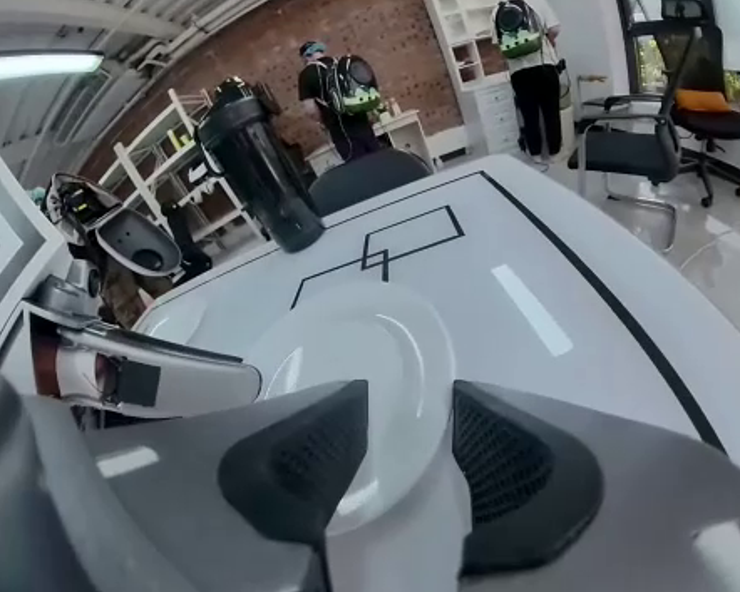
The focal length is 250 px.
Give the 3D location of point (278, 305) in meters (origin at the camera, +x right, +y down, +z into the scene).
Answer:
(-0.090, 0.010, 0.249)

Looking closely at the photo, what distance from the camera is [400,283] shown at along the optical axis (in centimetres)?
18.9

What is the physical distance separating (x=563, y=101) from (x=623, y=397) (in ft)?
8.54

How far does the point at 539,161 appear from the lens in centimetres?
166.3

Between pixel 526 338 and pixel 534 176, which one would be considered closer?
pixel 526 338

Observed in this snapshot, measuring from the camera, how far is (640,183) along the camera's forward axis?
3.240 feet

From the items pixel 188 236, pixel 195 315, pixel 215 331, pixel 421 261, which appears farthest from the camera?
pixel 188 236

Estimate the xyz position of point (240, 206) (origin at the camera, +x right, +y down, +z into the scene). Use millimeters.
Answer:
(-1346, -866, 2383)

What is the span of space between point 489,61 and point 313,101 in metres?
2.06

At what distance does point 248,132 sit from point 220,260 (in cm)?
330.2

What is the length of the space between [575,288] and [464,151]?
3111mm

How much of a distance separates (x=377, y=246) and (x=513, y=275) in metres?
0.14

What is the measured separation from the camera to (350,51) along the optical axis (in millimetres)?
1878

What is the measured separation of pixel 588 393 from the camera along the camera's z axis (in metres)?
0.08

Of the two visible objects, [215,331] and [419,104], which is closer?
[215,331]

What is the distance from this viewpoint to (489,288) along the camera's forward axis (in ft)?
0.48

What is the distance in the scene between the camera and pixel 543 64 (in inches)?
40.94

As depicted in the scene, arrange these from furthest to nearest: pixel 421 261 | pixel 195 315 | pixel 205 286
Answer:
pixel 205 286 > pixel 195 315 > pixel 421 261

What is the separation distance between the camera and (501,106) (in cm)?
171.8

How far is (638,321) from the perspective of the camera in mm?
84

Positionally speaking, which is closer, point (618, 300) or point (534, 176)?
point (618, 300)

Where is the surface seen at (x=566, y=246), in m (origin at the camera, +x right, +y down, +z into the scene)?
(0.129, -0.029, 0.134)

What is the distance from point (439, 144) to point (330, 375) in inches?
120.21
